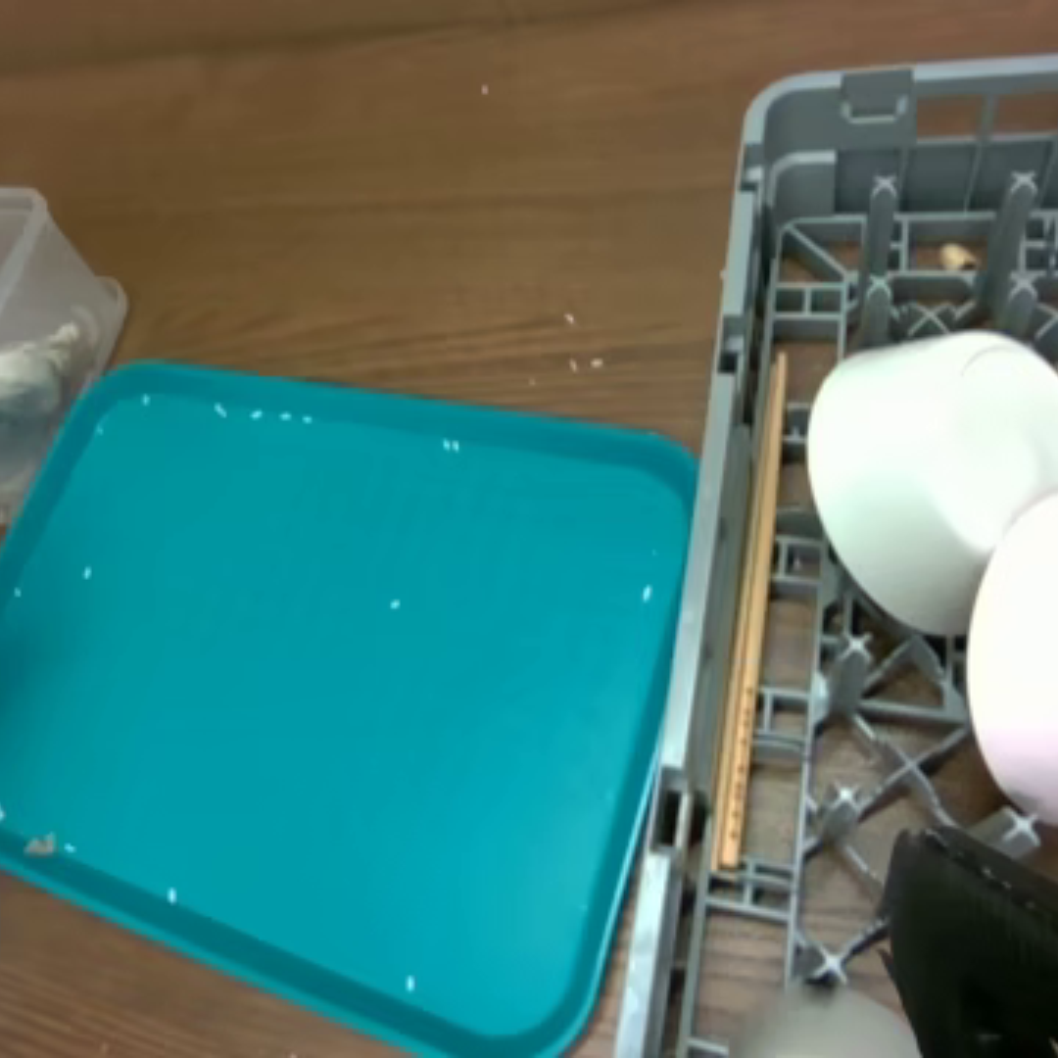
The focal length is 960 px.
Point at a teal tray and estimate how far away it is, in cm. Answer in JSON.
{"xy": [292, 700], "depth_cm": 49.3}
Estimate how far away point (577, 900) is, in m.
0.41
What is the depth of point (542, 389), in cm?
53.1
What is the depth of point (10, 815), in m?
0.52
